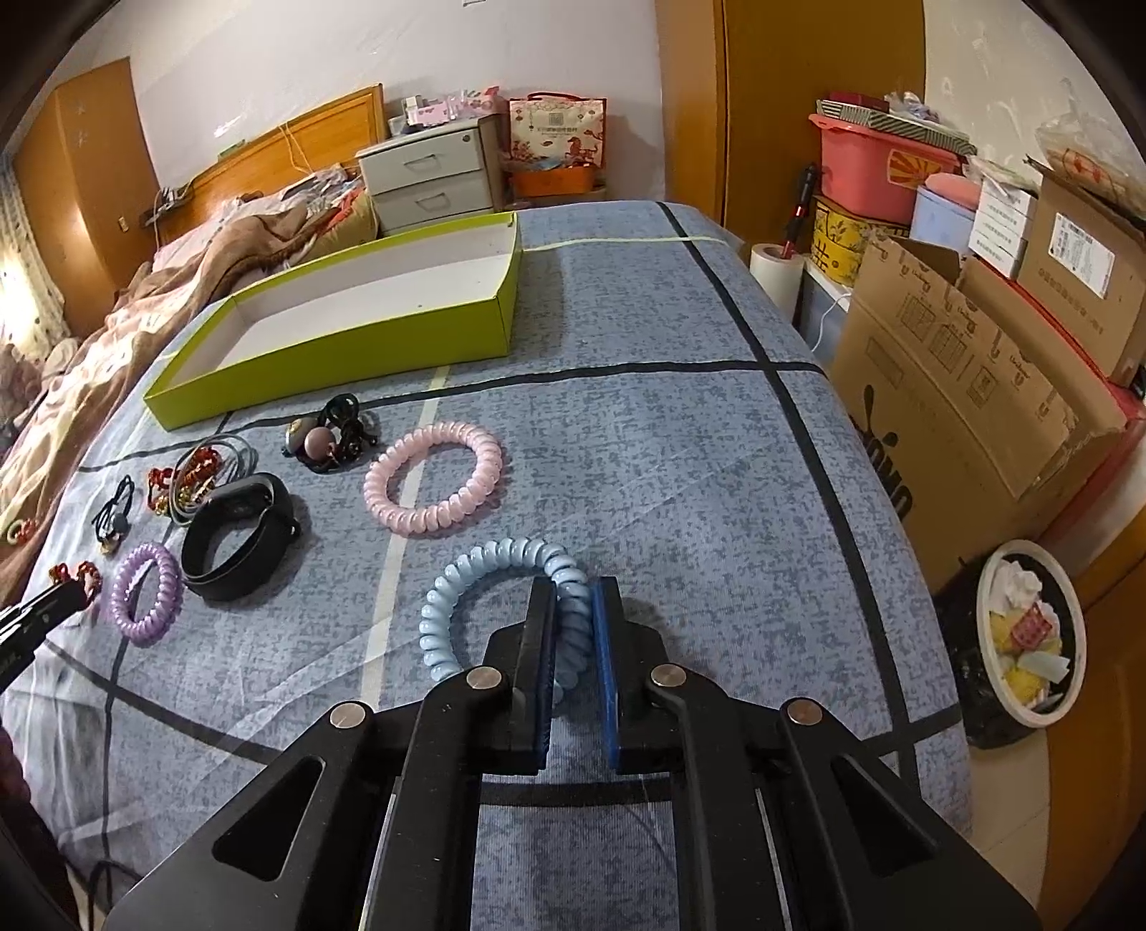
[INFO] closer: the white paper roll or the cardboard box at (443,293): cardboard box
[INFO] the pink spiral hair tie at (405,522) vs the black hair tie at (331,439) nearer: pink spiral hair tie
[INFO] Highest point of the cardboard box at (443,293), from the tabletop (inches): 1.2
